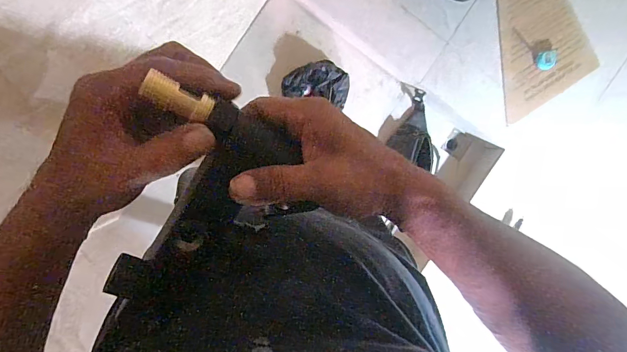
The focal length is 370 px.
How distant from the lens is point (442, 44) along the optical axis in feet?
4.133

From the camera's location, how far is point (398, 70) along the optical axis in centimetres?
132.5

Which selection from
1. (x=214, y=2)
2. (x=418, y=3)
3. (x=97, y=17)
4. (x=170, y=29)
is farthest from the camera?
(x=418, y=3)

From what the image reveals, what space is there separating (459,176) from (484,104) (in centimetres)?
29.2

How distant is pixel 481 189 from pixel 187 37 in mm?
1815

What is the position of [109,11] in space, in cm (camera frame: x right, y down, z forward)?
(-29.5, -23.9, 53.2)

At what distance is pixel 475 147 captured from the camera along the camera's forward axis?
142.0 cm

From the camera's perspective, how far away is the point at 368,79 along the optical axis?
1356 millimetres

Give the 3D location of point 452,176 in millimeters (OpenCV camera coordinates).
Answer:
(556, 3, 1469)

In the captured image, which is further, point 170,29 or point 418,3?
point 418,3

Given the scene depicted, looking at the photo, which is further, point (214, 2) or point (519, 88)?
point (519, 88)

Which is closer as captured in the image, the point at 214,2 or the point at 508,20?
the point at 214,2

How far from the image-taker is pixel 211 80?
24.6 cm

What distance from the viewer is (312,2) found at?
1247 mm

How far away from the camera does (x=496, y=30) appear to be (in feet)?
4.218

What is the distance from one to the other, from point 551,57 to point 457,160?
1.550 ft

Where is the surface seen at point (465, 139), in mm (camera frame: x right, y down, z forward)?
(590, -141, 1427)

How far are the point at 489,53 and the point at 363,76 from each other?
44.8 centimetres

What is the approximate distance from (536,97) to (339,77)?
713 mm

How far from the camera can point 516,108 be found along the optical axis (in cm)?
131.8

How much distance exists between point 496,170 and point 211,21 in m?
1.760

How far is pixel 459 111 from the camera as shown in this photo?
4.502ft

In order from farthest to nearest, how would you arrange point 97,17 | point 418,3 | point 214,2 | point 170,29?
1. point 418,3
2. point 214,2
3. point 170,29
4. point 97,17
